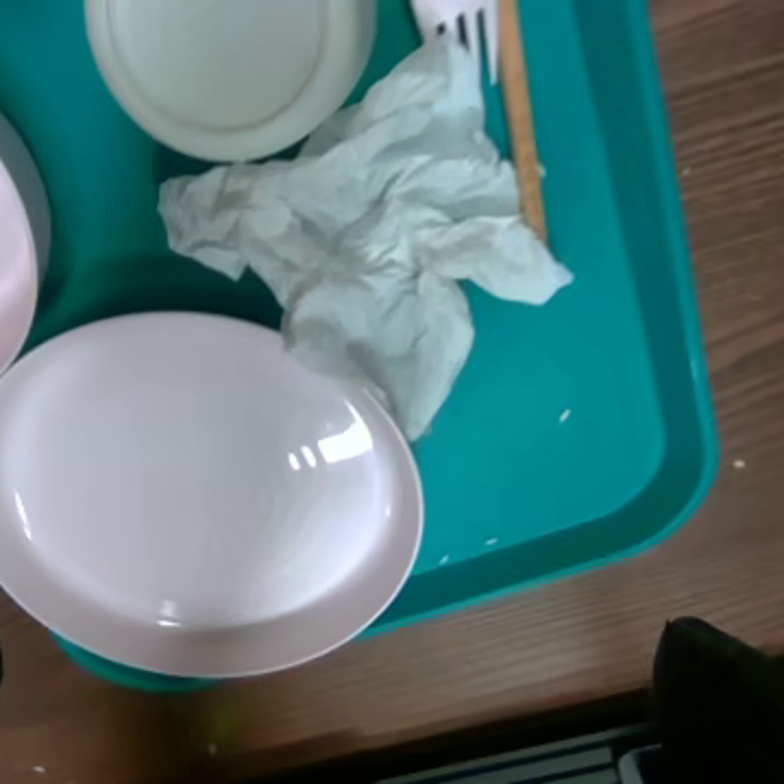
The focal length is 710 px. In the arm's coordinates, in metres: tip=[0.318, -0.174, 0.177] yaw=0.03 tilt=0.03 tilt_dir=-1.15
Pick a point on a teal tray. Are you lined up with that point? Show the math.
Teal tray: pixel (567, 449)
Spot straight below the gripper: (322, 280)
Error right in the picture ≈ 0.103 m
Error up in the picture ≈ -0.084 m
Picture right, in the arm's axes = (cos(yaw), sin(yaw)) = (cos(0.03), sin(0.03)) = (1.000, 0.030)
Picture up, in the arm's axes = (-sin(yaw), cos(yaw)) = (-0.030, 1.000)
Move = error right × picture right + error up × picture up = 0.103 × (1.000, 0.030) + (-0.084) × (-0.030, 1.000) = (0.106, -0.081) m
Target = tip + move = (0.318, -0.174) + (0.106, -0.081) = (0.424, -0.255) m
Distance to move = √(0.106² + (-0.081)²) = 0.133 m
Lined up (within 0.02 m)? 0.133 ≥ 0.02, so no
